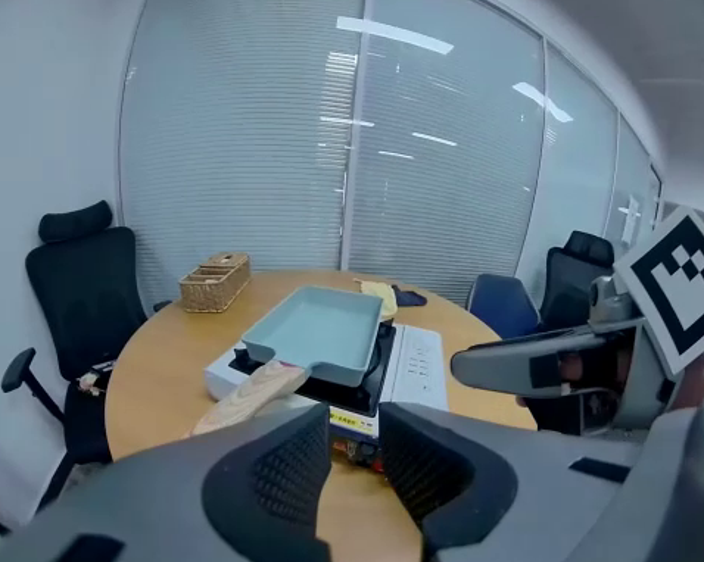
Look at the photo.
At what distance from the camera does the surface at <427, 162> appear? About 36.2 inches.
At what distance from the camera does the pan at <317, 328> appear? About 13.2 inches.
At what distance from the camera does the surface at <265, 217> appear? About 34.8 inches.
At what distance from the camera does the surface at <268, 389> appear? About 6.3 inches.
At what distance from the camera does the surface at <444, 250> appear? About 42.5 inches.
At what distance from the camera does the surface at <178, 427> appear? About 9.0 inches.
